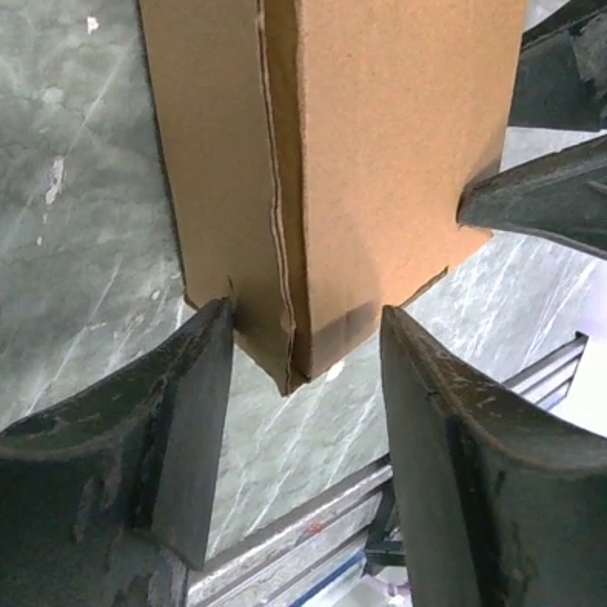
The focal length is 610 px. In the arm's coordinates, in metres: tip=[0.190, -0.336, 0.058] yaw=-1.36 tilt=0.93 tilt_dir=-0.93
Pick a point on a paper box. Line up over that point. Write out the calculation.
Paper box: pixel (405, 99)
Spot straight below the gripper: (317, 317)
Error right in the picture ~ 0.021 m
Error up in the picture ~ 0.052 m
Picture right, in the arm's axes = (cos(yaw), sin(yaw)) = (cos(-1.36), sin(-1.36)) = (0.209, -0.978)
Picture up, in the arm's axes = (-sin(yaw), cos(yaw)) = (0.978, 0.209)
Move = error right * picture right + error up * picture up = 0.021 * (0.209, -0.978) + 0.052 * (0.978, 0.209) = (0.055, -0.010) m
New position = tip + move = (0.190, -0.336) + (0.055, -0.010) = (0.245, -0.346) m
Distance to move = sqrt(0.055**2 + (-0.010)**2) = 0.056 m
Lined up before the move (within 0.02 m)? 0.056 >= 0.02, so no
